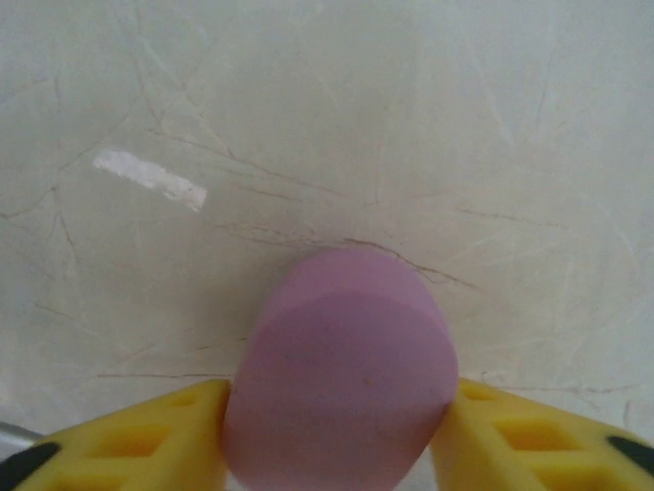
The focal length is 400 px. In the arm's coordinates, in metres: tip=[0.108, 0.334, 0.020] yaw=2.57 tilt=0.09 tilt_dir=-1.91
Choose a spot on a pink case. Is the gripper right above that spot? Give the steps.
Pink case: pixel (342, 368)
Where the gripper would land: (328, 398)
Gap right in the image ≈ 0.003 m
Gap up in the image ≈ 0.021 m
Image right, in the arm's axes = (cos(yaw), sin(yaw)) = (cos(2.57), sin(2.57)) = (-0.841, 0.541)
Image up, in the arm's axes = (-sin(yaw), cos(yaw)) = (-0.541, -0.841)
Move = gap right × image right + gap up × image up = 0.003 × (-0.841, 0.541) + 0.021 × (-0.541, -0.841) = (-0.014, -0.016) m
New position = tip + move = (0.108, 0.334) + (-0.014, -0.016) = (0.094, 0.318) m
Length of the move = √((-0.014)² + (-0.016)²) = 0.021 m
Lined up (within 0.02 m)? 0.021 ≥ 0.02, so no
